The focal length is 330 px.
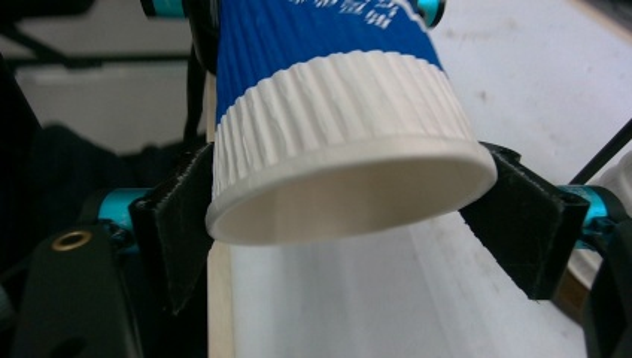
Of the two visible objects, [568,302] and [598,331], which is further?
[568,302]

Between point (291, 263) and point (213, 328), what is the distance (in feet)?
0.192

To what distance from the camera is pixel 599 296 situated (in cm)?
6.5

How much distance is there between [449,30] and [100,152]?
1.424 ft

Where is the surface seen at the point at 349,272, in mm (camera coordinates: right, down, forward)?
(22, 60, 208)

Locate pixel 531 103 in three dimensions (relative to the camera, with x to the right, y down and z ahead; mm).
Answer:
(219, -76, 327)

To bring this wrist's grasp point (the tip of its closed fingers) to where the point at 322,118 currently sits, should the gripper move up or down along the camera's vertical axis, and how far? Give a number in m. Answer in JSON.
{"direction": "up", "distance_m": 0.018}

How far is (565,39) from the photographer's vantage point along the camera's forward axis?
415 mm

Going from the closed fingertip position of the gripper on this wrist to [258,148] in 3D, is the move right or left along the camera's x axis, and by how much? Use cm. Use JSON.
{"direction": "left", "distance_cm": 2.0}

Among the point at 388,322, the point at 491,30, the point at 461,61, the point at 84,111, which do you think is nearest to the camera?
the point at 388,322

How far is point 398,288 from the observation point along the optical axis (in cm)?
20.3

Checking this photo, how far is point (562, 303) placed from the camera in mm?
196

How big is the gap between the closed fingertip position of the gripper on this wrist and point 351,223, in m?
0.014

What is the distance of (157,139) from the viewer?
1265 mm

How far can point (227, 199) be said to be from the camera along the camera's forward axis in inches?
2.83

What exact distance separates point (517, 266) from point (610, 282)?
0.020 meters

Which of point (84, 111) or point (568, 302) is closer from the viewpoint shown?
point (568, 302)

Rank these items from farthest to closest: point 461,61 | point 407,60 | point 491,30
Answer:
point 491,30 > point 461,61 > point 407,60

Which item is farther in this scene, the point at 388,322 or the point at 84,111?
the point at 84,111

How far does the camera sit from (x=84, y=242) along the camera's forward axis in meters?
0.064

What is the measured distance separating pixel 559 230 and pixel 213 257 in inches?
7.39

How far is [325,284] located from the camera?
203 millimetres

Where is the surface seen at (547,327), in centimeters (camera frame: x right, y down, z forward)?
(13.9, 8.9, 19.3)

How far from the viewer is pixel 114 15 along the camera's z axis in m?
1.798

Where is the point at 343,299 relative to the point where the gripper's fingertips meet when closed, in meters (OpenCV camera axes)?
(0.008, 0.067, 0.085)

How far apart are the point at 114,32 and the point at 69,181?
180.2 cm

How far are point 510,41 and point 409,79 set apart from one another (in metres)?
0.433
